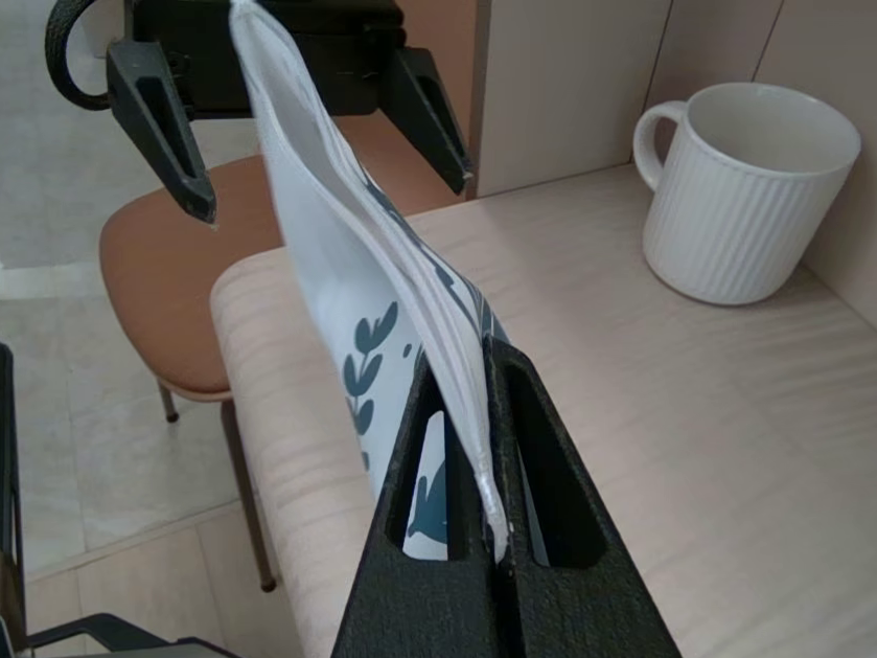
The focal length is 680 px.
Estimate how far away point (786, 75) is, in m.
0.41
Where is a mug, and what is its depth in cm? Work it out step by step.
Position in the image: (741, 194)
Endpoints: (665, 284), (780, 87)
Apparent size = sqrt((780 - 665)**2 + (284 - 87)**2) = 228 px
True size ~ 12.8 cm
Distance from the camera = focal length * true size / apparent size = 680 * 12.8 / 228 = 38.2 cm
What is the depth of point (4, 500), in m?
0.51
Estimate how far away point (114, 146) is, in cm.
209.6
